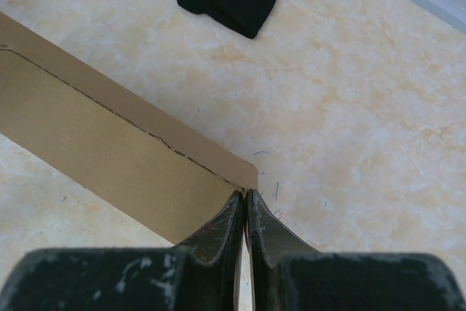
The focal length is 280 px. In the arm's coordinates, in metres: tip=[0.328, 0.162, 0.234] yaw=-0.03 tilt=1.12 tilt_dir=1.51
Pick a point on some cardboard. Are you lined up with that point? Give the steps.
Cardboard: at (160, 172)
Spot straight below the gripper: (237, 214)
Error right in the image ≈ -0.054 m
Error up in the image ≈ 0.018 m
Image right, in the arm's axes = (cos(yaw), sin(yaw)) = (cos(-0.03), sin(-0.03)) = (1.000, -0.030)
Image up, in the arm's axes = (-sin(yaw), cos(yaw)) = (0.030, 1.000)
Move = error right * image right + error up * image up = -0.054 * (1.000, -0.030) + 0.018 * (0.030, 1.000) = (-0.053, 0.020) m
Goal = tip + move = (0.328, 0.162) + (-0.053, 0.020) = (0.275, 0.182) m
Length of the move = sqrt((-0.053)^2 + 0.020^2) = 0.057 m
Lined up (within 0.02 m)? 0.057 >= 0.02, so no
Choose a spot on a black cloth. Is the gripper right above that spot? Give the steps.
Black cloth: at (242, 14)
Spot straight below the gripper: (237, 214)
Error right in the image ≈ 0.002 m
Error up in the image ≈ 0.281 m
Image right, in the arm's axes = (cos(yaw), sin(yaw)) = (cos(-0.03), sin(-0.03)) = (1.000, -0.030)
Image up, in the arm's axes = (-sin(yaw), cos(yaw)) = (0.030, 1.000)
Move = error right * image right + error up * image up = 0.002 * (1.000, -0.030) + 0.281 * (0.030, 1.000) = (0.010, 0.281) m
Goal = tip + move = (0.328, 0.162) + (0.010, 0.281) = (0.338, 0.443) m
Length of the move = sqrt(0.010^2 + 0.281^2) = 0.281 m
Lined up (within 0.02 m)? 0.281 >= 0.02, so no
